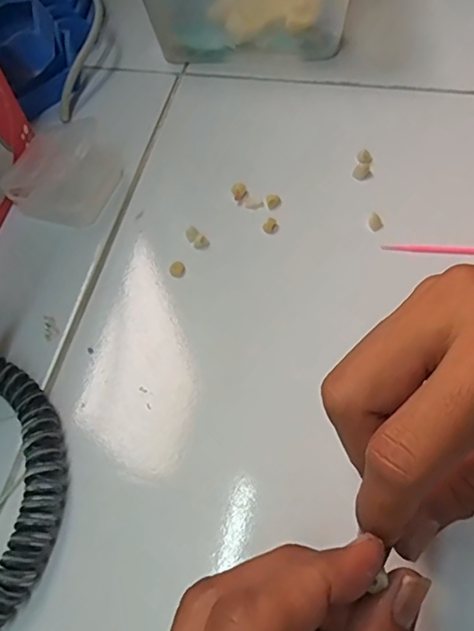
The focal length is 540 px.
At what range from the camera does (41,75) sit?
370mm

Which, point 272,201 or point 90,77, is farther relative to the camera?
point 90,77

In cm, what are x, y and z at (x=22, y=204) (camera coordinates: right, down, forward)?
(-12.8, -6.7, 33.4)

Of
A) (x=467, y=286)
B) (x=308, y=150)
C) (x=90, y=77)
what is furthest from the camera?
(x=90, y=77)

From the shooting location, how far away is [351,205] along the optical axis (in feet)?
1.113

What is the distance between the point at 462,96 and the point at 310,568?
0.338 m

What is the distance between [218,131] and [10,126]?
12.9 cm

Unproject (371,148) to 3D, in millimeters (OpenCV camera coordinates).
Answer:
(91, -112, 357)

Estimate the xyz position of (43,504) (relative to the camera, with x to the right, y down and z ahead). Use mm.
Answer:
(-82, 81, 237)

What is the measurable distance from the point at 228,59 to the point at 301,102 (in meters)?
0.069

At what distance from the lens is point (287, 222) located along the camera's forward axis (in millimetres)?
355

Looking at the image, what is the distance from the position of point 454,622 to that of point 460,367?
11.9 centimetres

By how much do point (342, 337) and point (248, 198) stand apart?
10.6cm

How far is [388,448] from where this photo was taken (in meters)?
0.158

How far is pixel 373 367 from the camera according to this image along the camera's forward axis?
7.05 inches

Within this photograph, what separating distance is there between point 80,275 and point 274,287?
0.123 metres

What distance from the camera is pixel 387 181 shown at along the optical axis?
13.27 inches

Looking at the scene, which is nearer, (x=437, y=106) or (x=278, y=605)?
(x=278, y=605)

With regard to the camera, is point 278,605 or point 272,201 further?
point 272,201

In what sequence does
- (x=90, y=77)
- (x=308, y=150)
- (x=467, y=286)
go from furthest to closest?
(x=90, y=77), (x=308, y=150), (x=467, y=286)

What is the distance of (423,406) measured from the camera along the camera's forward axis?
157 mm

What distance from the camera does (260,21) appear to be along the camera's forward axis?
38.7 cm

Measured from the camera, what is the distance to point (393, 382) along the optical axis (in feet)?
0.583
